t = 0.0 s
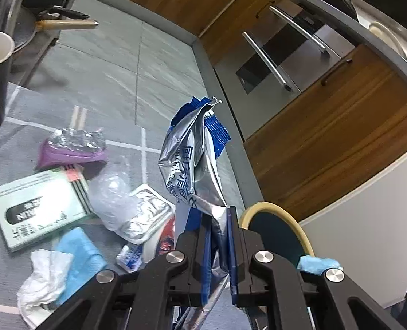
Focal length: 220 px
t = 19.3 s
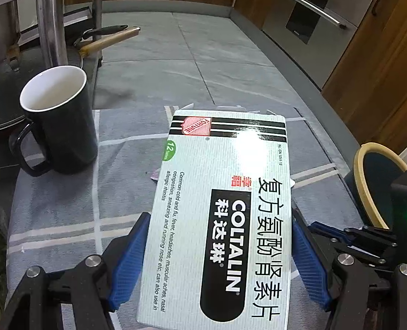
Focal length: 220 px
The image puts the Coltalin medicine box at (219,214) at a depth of 0.117m.
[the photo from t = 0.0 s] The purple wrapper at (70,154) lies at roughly 0.248m from the camera.
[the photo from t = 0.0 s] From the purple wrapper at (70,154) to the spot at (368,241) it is 0.594m.
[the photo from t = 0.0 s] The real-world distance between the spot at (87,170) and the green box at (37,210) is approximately 0.098m.
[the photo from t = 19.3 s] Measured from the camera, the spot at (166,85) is 0.799m away.
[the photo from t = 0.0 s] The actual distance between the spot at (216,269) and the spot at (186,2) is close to 1.745m.
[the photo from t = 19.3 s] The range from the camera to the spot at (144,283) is 0.100m.
